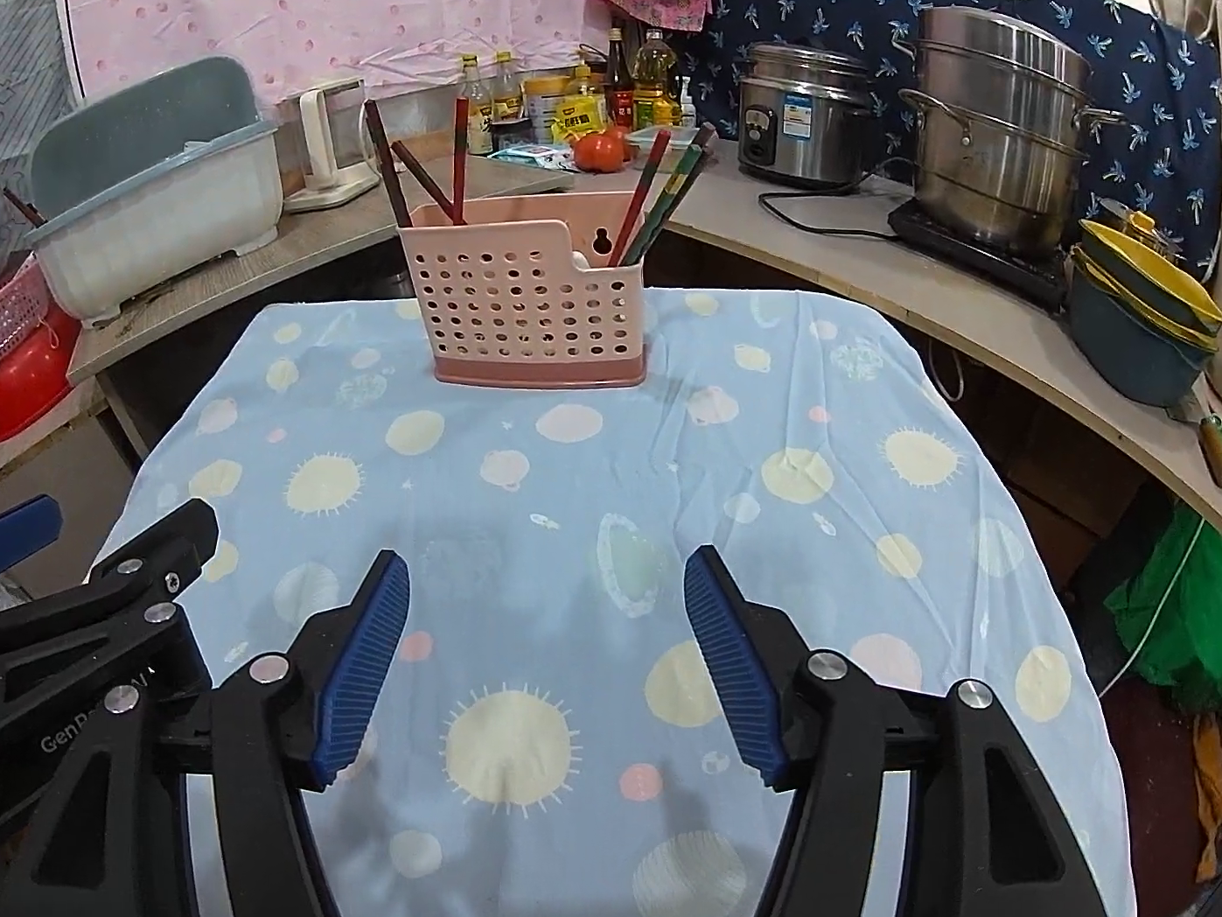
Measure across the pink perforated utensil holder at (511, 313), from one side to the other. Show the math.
Physical span: about 16.1 cm
Opposite edges: (518, 197), (526, 387)
Apparent span = sqrt((526 - 518)^2 + (387 - 197)^2) = 190 px
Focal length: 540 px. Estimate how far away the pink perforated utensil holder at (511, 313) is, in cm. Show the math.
Depth = focal length * physical span / apparent span = 540 * 16.1 / 190 = 45.8 cm
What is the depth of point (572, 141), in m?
0.975
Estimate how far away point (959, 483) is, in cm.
30.7
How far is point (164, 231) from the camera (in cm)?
57.2
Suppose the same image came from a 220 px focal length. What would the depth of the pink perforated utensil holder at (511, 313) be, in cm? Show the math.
Depth = focal length * physical span / apparent span = 220 * 16.1 / 190 = 18.6 cm
